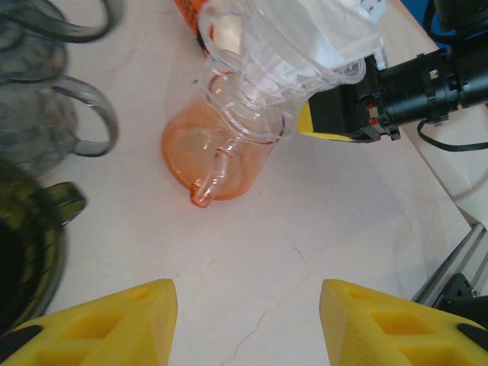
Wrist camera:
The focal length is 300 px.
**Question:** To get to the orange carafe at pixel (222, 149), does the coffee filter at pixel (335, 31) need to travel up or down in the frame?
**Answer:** down

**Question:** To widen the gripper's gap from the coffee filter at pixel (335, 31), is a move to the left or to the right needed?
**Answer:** left

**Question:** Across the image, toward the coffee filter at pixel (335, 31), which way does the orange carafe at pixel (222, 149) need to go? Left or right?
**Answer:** right

